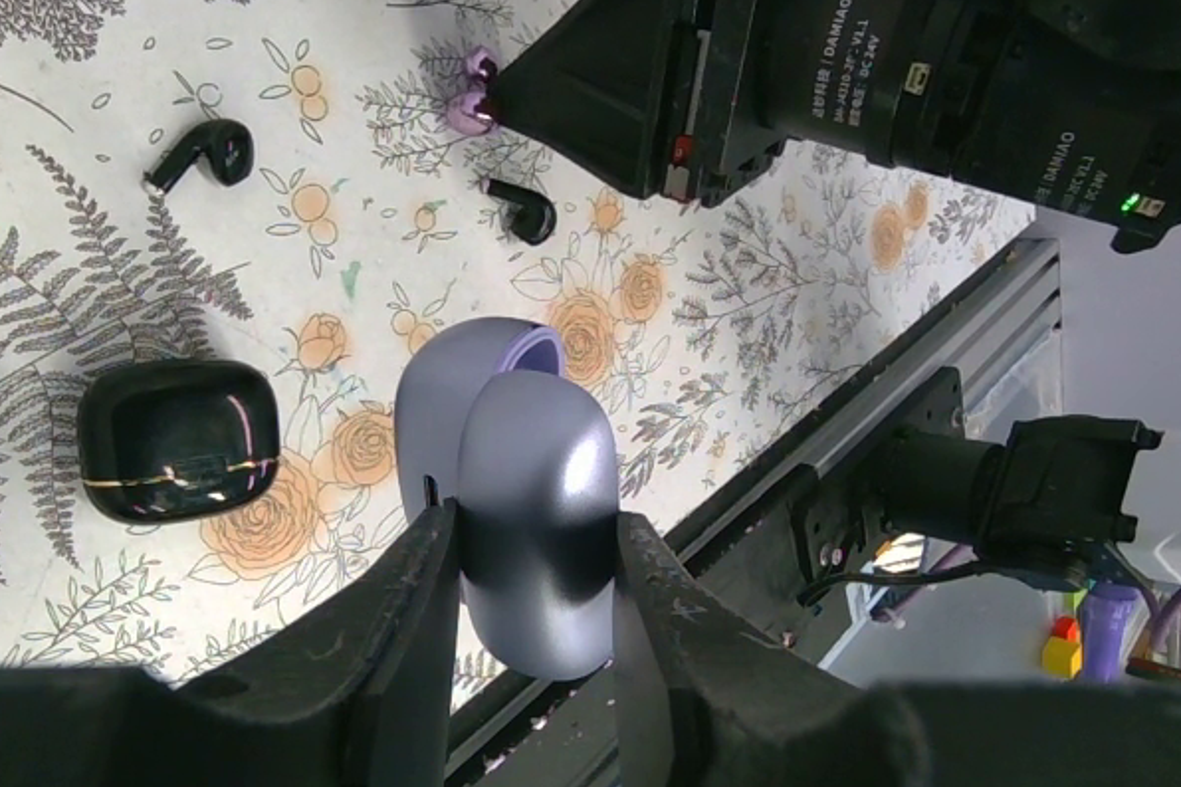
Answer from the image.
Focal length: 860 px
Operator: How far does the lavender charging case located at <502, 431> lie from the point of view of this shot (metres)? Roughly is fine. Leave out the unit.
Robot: 0.14
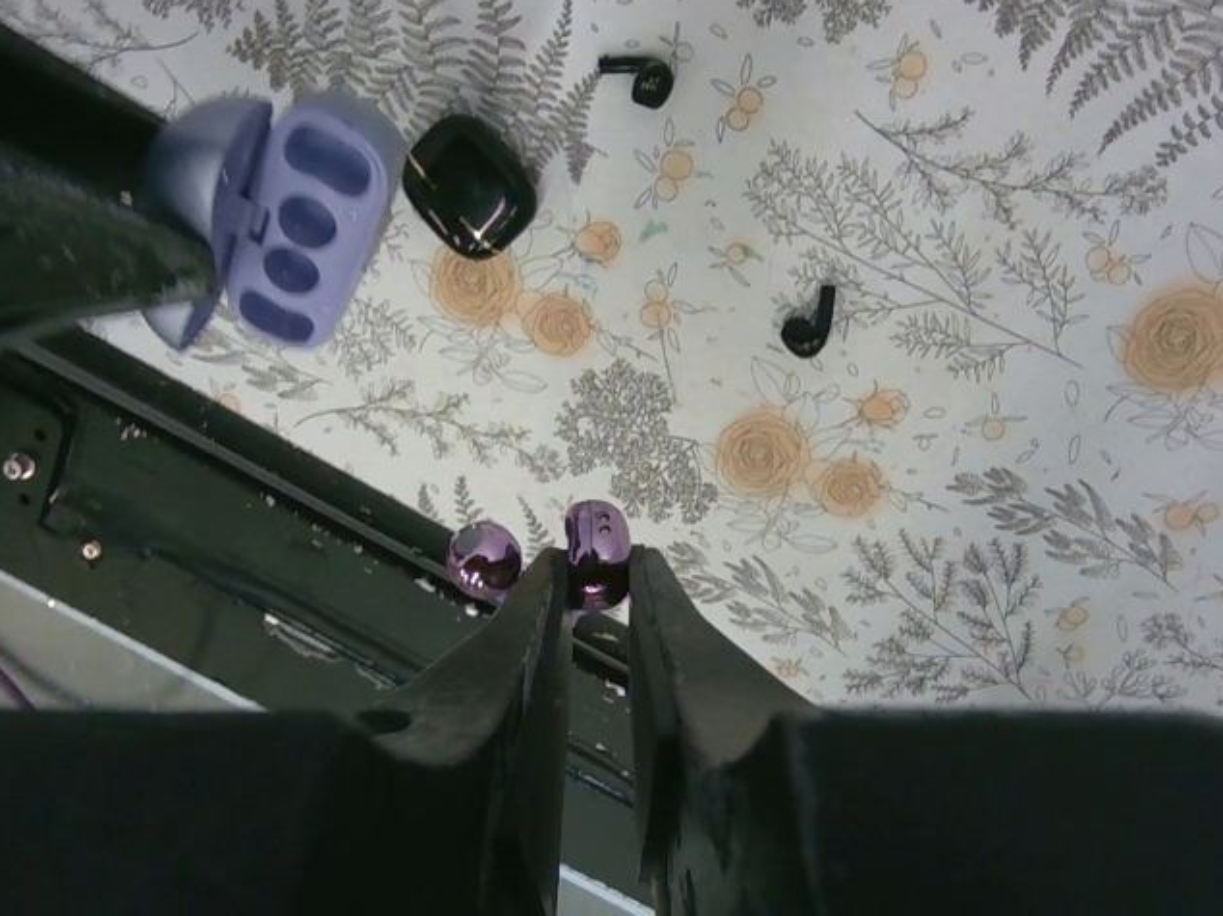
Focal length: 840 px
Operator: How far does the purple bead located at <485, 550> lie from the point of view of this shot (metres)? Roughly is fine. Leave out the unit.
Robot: 0.14
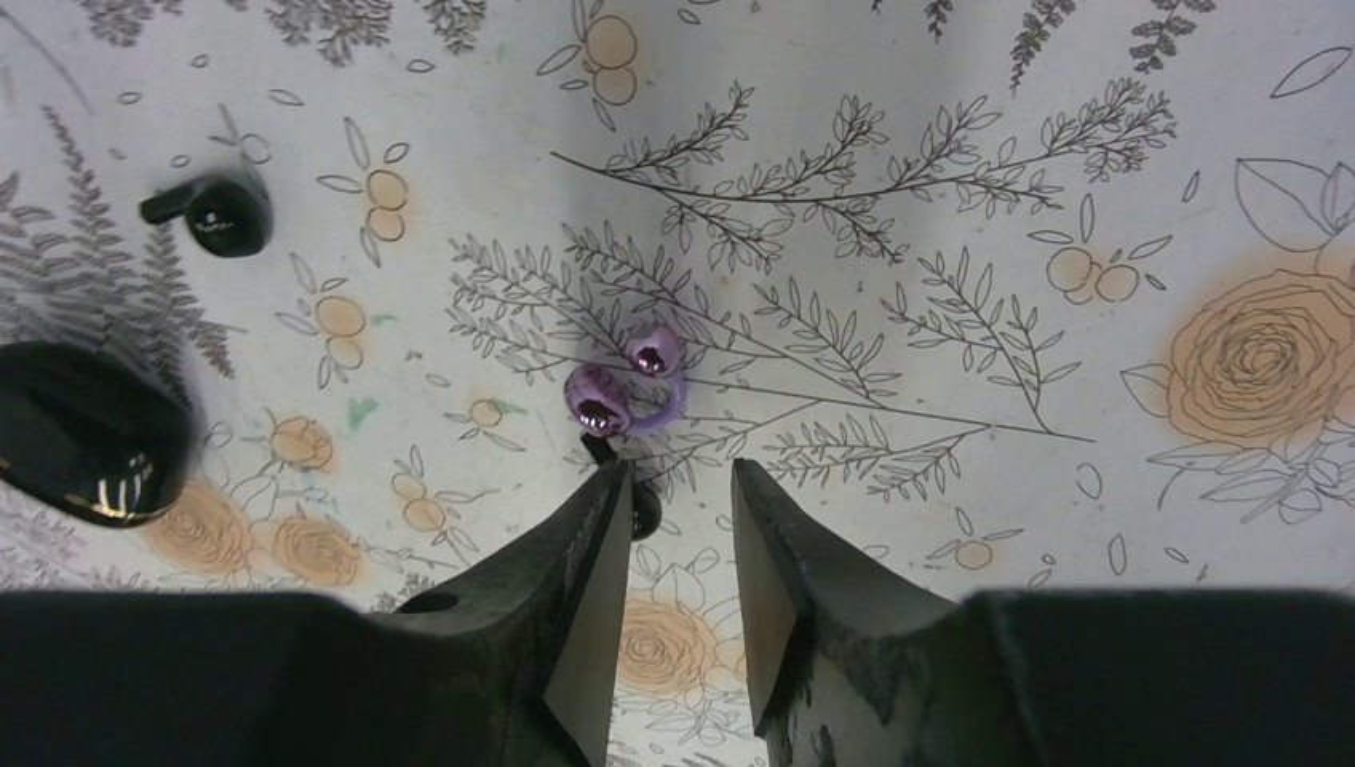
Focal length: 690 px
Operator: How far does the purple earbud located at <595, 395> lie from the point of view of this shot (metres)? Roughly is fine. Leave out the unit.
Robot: 0.16
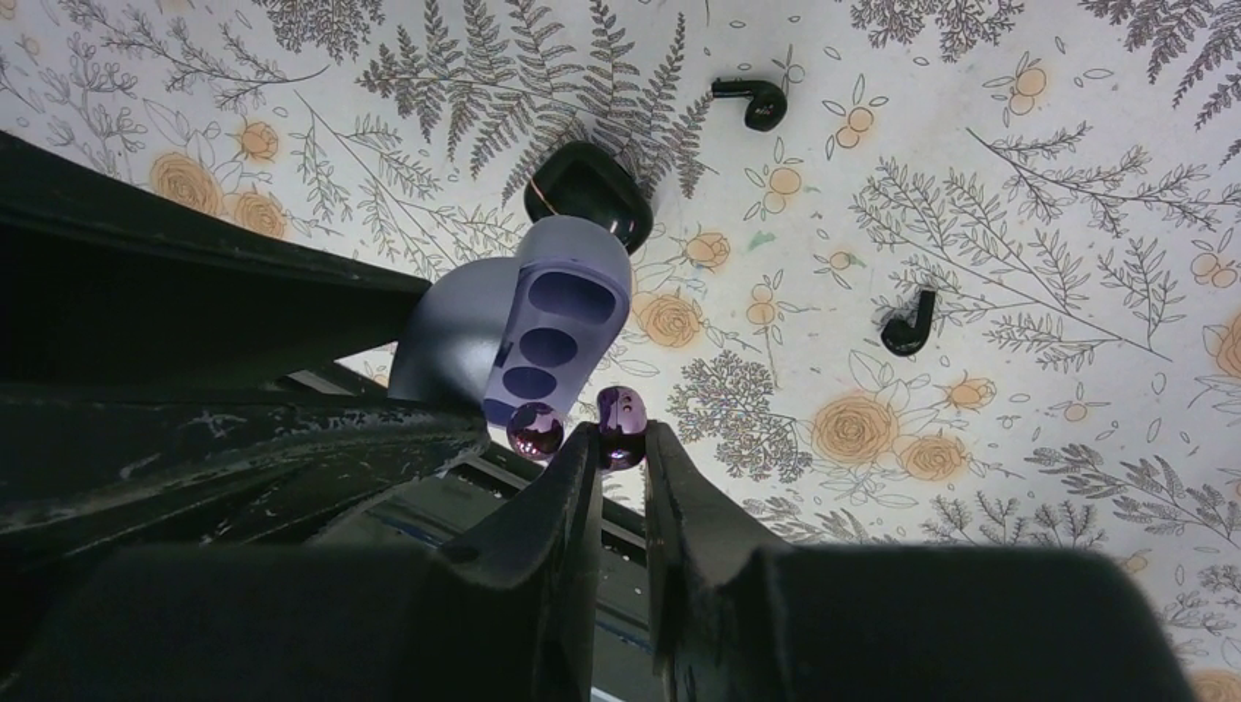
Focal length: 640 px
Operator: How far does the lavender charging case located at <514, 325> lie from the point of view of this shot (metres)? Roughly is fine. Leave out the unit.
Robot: 0.13
